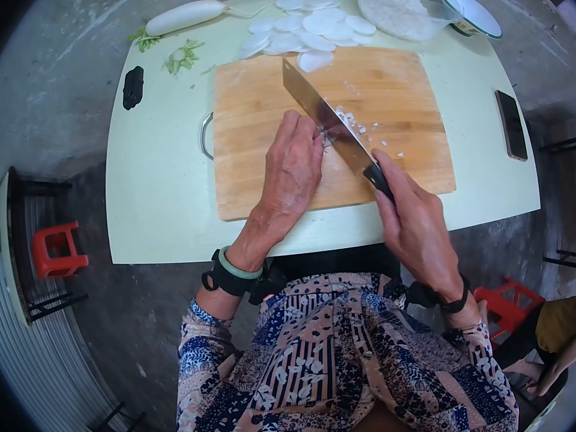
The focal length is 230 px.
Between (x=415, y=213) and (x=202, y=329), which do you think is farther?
(x=202, y=329)

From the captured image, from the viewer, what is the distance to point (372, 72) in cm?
29.6

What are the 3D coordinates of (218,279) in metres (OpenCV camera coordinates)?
(-0.097, 0.088, 0.293)

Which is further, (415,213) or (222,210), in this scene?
(222,210)

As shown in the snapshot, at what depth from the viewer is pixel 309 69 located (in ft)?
1.00

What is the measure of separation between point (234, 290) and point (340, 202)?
0.20 meters

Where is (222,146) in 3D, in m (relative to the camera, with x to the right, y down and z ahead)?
(-0.103, -0.106, 0.325)

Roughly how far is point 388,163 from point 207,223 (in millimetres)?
275

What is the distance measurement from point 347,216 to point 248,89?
250mm

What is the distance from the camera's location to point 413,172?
295 millimetres

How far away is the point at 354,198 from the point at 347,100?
154 millimetres

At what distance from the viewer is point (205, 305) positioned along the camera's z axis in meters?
0.29

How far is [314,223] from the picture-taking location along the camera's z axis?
1.081 feet

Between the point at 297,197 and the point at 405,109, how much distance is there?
0.23m

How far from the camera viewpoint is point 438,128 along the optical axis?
29.0cm

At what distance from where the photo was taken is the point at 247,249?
27.8 cm

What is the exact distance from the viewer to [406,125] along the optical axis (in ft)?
0.97

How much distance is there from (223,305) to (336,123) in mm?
311

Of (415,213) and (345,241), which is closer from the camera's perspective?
(415,213)

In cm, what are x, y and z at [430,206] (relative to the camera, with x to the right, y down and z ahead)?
(13.6, -0.9, 18.3)

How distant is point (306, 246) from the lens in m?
0.33
